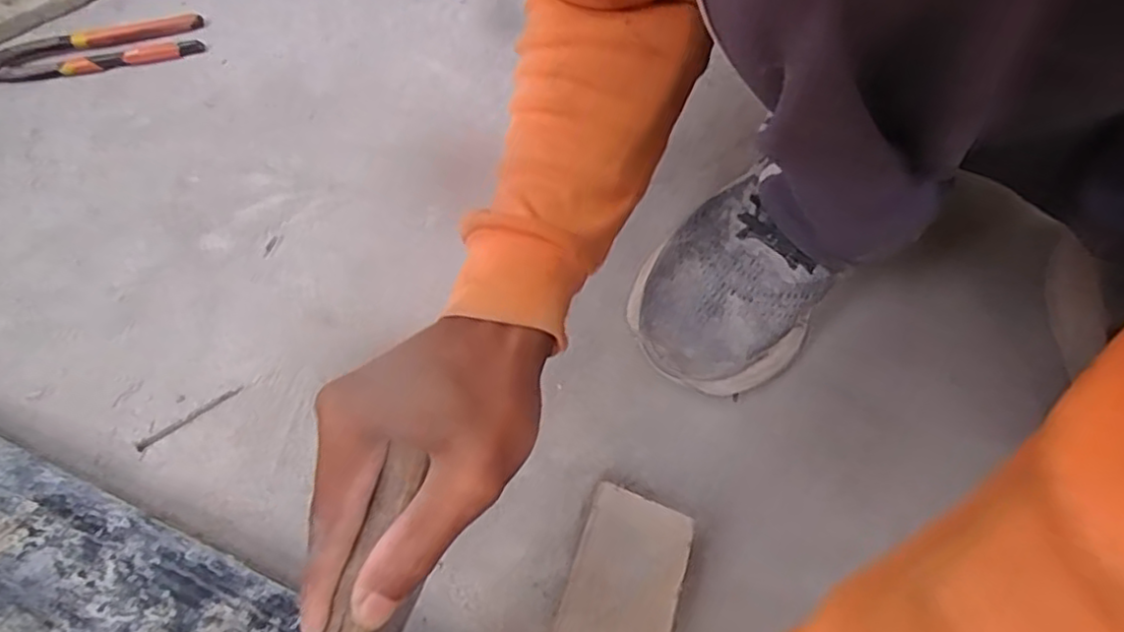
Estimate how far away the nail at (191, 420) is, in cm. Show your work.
Opposite edges: (135, 450), (242, 388)
True size ~ 8.5 cm
Size in the image = sqrt((242 - 135)**2 + (450 - 388)**2) = 124 px
Focal length ~ 660 px
Depth = focal length * true size / size in the image = 660 * 8.5 / 124 = 45.2 cm
